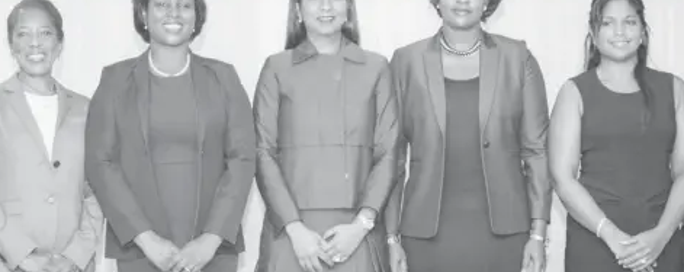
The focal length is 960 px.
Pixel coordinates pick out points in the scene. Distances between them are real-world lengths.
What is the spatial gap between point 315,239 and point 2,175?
3.54 feet

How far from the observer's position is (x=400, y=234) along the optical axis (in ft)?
10.9

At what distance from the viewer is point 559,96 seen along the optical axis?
3.44 metres

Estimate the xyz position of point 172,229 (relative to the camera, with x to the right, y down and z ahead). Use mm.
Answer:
(-556, 304, 3127)

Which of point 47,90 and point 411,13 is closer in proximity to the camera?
point 47,90

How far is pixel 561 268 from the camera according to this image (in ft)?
14.1

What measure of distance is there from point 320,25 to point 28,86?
3.42 ft

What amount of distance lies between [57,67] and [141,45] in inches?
14.6

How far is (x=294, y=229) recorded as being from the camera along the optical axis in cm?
312

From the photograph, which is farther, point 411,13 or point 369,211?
point 411,13

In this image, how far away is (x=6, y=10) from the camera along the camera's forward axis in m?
4.07

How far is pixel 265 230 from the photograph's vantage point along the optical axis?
10.7ft

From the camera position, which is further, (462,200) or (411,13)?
(411,13)

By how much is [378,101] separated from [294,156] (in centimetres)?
35

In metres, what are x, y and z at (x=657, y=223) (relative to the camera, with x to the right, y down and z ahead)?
(1.07, 0.30, 3.30)

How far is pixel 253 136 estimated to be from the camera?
10.6 feet

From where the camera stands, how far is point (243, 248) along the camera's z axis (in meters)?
3.28

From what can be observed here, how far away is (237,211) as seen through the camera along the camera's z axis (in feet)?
10.3

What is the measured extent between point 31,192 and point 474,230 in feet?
4.87

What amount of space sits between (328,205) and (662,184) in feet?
3.80

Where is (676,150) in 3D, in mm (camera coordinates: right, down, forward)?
(1164, 51, 3375)
